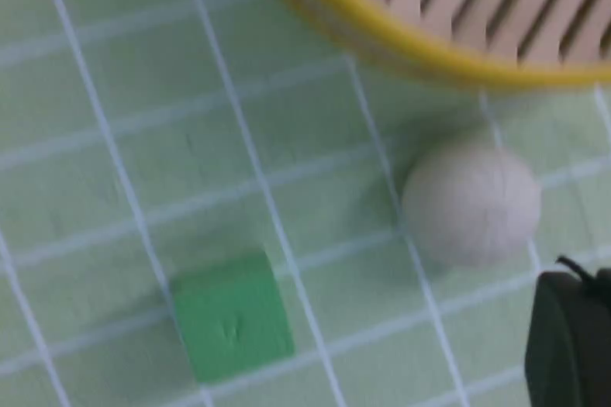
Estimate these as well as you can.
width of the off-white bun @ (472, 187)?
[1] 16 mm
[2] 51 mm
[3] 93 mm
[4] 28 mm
[2] 51 mm
